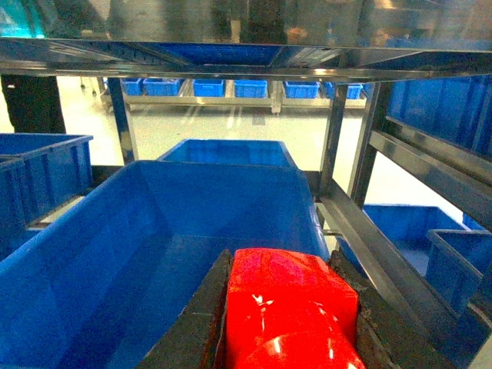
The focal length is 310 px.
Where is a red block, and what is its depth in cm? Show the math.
Location: (290, 310)
Edges: (226, 308), (357, 308)
Size in pixels = 357 - 226 = 131 px
Actual size ≈ 3.2 cm
Depth = focal length × actual size / size in pixels = 310 × 3.2 / 131 = 7.6 cm
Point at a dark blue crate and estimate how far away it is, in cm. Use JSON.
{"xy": [116, 261], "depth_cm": 51.1}
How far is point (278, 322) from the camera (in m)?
0.069
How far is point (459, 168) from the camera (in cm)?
59.4
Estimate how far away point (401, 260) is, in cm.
55.8
